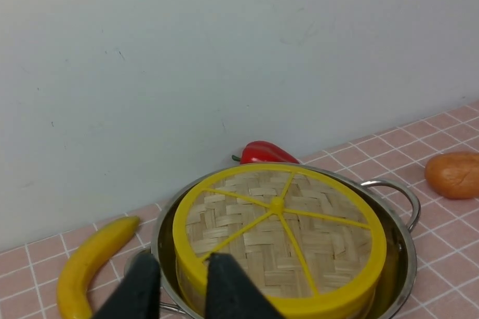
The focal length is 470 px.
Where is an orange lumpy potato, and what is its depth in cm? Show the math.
Location: (463, 173)
Edge pixels: (464, 152), (464, 198)
Size in the image = 198 − 152 = 46 px
Physical size ≈ 6.2 cm
Distance from the camera = focal length × physical size ÷ size in the image = 470 × 6.2 ÷ 46 = 63.3 cm
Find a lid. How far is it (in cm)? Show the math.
Location: (271, 213)
Edge pixels: (177, 209), (384, 257)
Size in the image = √((384 − 177)² + (257 − 209)²) = 212 px
Physical size ≈ 21.4 cm
Distance from the camera = focal length × physical size ÷ size in the image = 470 × 21.4 ÷ 212 = 47.4 cm
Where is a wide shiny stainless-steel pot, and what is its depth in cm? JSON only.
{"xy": [400, 268], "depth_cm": 48.1}
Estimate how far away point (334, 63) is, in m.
0.67
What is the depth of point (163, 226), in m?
0.53
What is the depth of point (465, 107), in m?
0.83
